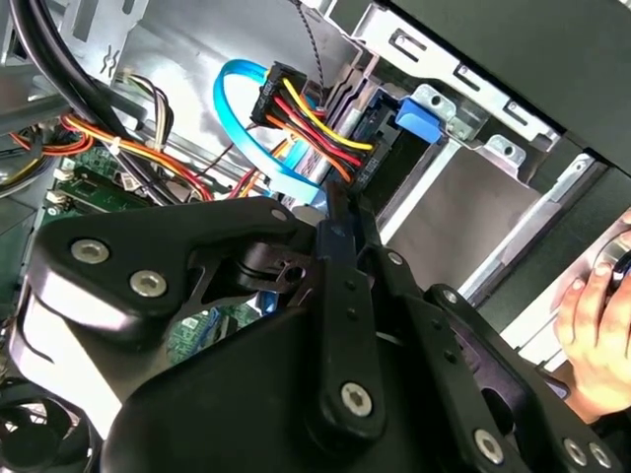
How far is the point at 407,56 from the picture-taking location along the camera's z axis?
0.12 m

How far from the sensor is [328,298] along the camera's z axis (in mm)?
86

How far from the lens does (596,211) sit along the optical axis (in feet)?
0.47

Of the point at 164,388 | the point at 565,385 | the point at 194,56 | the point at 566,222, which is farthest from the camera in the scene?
the point at 565,385

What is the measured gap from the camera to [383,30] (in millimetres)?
119

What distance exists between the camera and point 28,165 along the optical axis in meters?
0.28

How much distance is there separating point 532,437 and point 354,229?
0.261 ft

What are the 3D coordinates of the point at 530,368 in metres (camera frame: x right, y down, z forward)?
(0.056, 0.034, 0.099)

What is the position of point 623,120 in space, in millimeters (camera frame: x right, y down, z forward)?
(103, -38, 129)

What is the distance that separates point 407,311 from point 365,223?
0.05 meters

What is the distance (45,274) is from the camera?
0.218 feet

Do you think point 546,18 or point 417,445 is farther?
point 546,18

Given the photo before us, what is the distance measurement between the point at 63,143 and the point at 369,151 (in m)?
0.22

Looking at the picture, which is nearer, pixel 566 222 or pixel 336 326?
pixel 336 326

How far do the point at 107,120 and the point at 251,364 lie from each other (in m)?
0.18

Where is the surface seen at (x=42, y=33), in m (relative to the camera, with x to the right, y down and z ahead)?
(-0.111, -0.082, 0.157)

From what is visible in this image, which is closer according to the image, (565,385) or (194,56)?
(194,56)

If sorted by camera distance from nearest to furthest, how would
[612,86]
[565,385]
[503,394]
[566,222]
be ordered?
[503,394]
[612,86]
[566,222]
[565,385]

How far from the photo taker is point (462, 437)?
0.06 m

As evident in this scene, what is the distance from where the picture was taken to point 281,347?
7.8 cm

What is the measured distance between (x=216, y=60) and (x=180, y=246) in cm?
23.1

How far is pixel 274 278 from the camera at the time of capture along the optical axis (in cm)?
11.5

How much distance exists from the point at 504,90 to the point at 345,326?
0.326 ft
